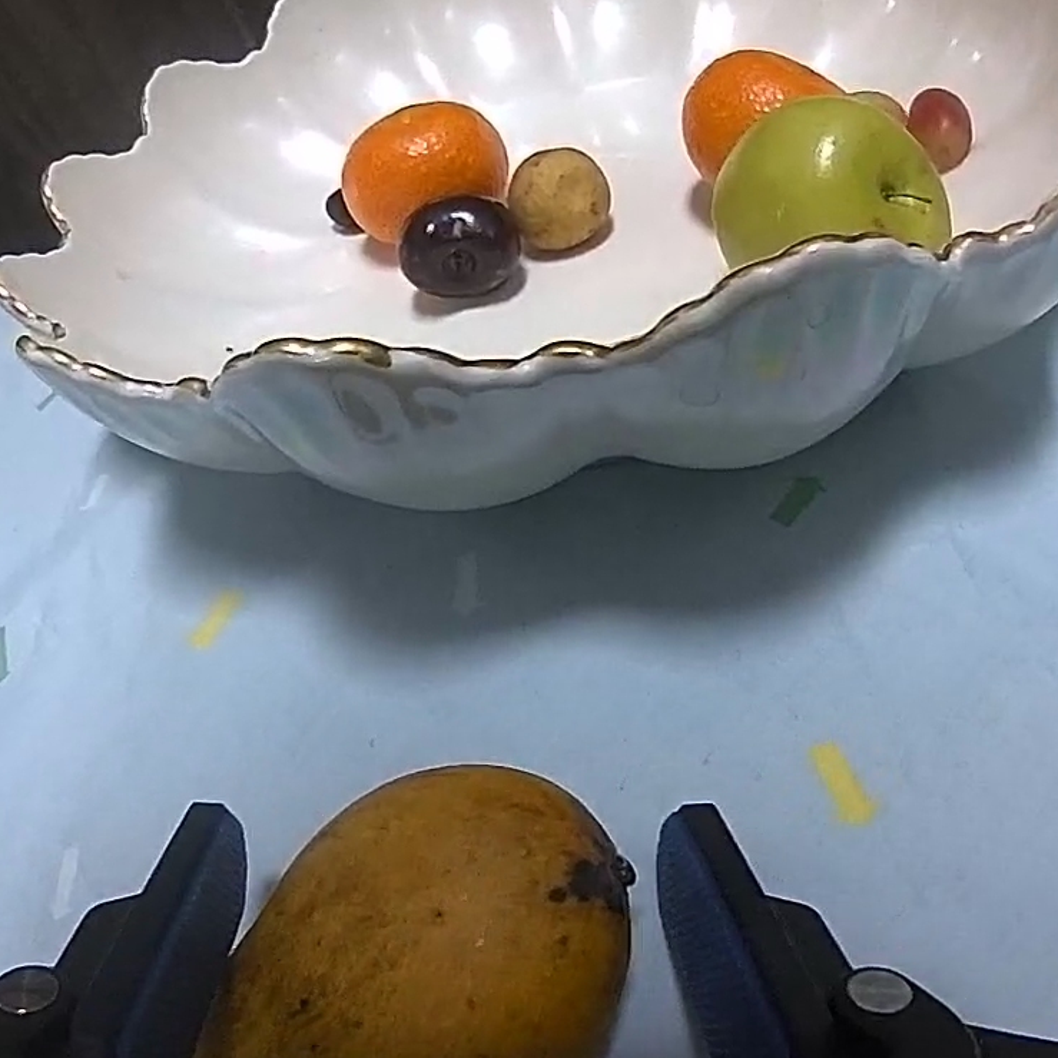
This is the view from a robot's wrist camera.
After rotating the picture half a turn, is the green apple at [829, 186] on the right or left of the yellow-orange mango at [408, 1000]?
left
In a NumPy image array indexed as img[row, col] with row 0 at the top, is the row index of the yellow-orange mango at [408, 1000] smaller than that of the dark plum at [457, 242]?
no
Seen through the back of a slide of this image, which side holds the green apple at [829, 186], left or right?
left
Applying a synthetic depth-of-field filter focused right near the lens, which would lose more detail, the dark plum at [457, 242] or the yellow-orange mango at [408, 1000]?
the dark plum
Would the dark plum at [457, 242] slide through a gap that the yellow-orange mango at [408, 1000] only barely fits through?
yes
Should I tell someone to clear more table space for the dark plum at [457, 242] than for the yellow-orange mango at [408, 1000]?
no
